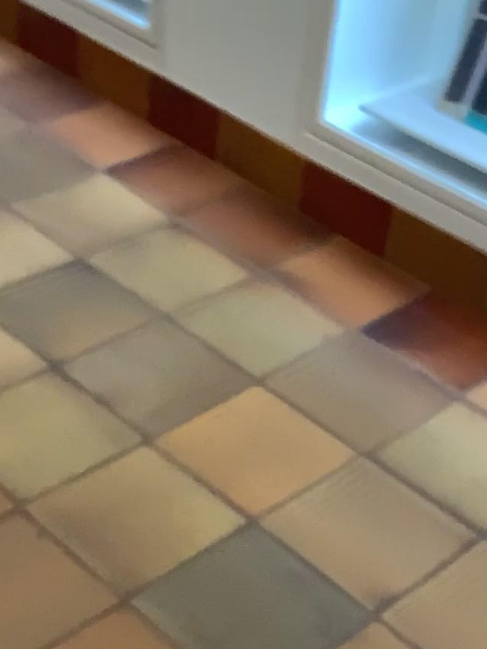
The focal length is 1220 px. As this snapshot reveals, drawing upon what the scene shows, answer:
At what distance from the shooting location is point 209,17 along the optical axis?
2634 millimetres

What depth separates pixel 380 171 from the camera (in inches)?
95.2

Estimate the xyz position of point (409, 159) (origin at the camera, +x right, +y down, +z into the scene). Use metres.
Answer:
(0.32, -0.31, 2.40)

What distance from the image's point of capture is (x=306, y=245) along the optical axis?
2523 mm

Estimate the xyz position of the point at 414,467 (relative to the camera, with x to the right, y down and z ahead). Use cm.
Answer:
(28, 23, 197)

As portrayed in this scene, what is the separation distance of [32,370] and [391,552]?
70 cm

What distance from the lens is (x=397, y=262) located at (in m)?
2.44

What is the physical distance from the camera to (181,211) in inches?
102

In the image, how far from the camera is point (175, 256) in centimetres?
244

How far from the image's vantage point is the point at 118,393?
2061 millimetres

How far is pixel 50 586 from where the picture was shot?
1.69m

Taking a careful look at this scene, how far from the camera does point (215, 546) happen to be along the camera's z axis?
1782 millimetres

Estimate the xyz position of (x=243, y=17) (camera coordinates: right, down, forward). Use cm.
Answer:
(0, -62, 256)
